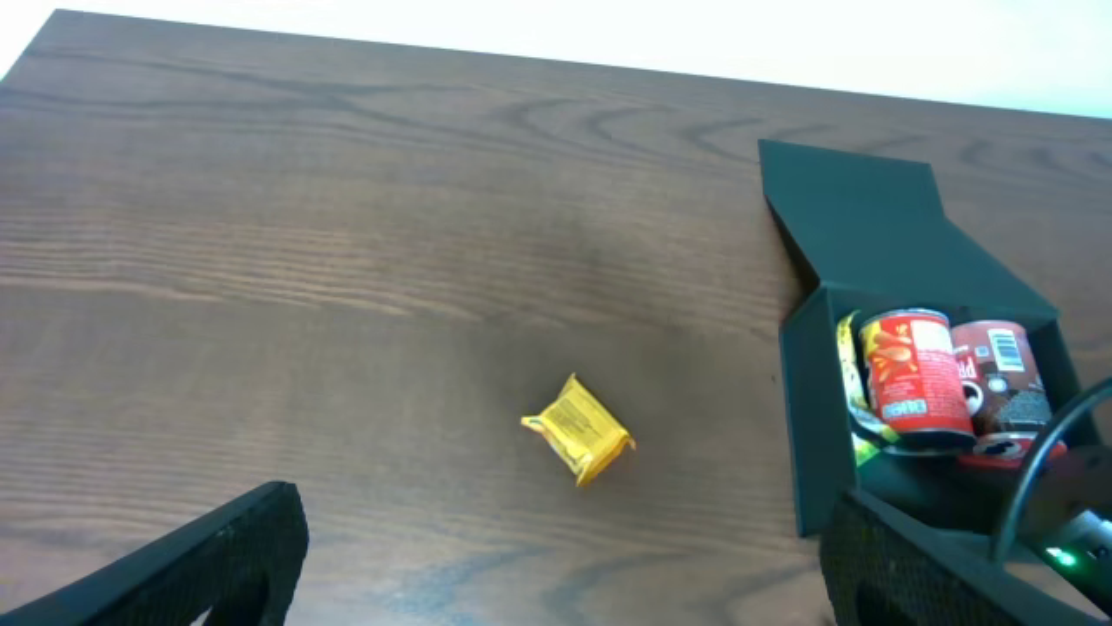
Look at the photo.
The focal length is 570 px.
Which way, right or left, should the barcode label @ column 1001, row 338 be shifted to be centred horizontally in the image?
Answer:
left
Could you work out how the red can @ column 916, row 392 must move to reach the barcode label @ column 1001, row 338, in terms of the camera's left/right, up/down and forward/back? [millimeters] Use signs: + is right and up and forward.
Answer:
(86, 39, 26)
